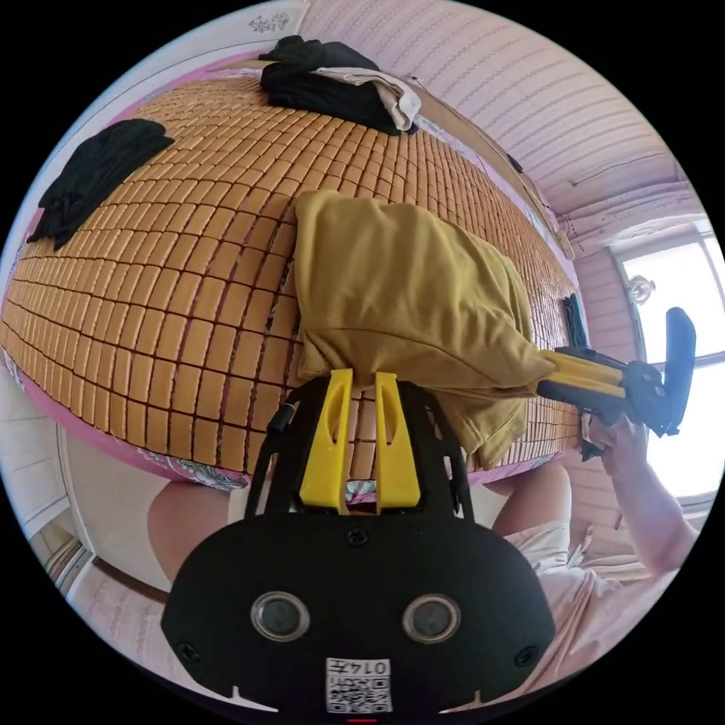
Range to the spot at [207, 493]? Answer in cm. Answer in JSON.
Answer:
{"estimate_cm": 15.9}
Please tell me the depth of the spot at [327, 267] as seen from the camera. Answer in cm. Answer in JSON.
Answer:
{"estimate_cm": 16.4}
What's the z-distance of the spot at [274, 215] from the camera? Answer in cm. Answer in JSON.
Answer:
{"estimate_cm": 18.1}
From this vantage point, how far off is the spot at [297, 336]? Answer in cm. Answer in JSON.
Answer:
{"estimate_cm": 18.6}
